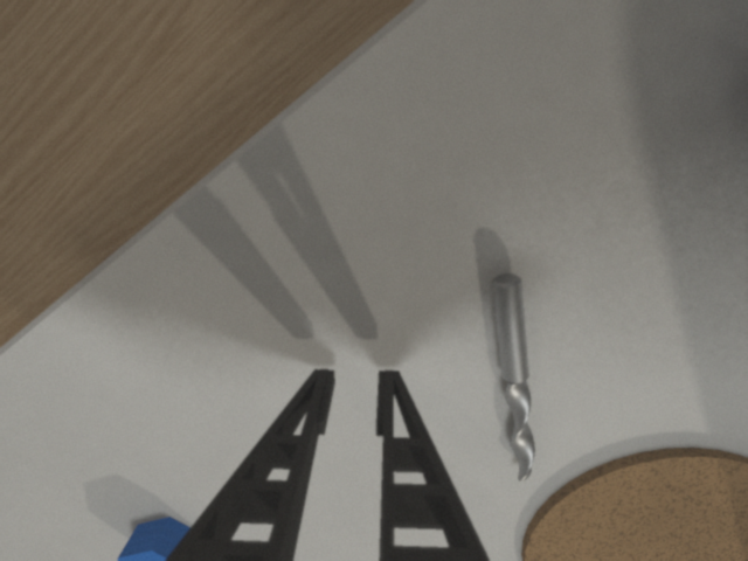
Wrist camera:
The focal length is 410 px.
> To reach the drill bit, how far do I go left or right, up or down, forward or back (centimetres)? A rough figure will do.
Move 5 centimetres right, 1 centimetre up and 0 centimetres back.
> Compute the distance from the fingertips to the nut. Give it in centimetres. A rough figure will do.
11 centimetres, roughly.
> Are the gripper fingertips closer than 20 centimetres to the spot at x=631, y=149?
Yep
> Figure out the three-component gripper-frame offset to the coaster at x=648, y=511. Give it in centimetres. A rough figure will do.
The coaster is 10 centimetres right, 6 centimetres down and 0 centimetres forward.
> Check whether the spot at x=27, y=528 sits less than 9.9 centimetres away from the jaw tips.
Nope
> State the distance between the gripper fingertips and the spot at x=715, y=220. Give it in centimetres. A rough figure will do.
Looks like 11 centimetres.
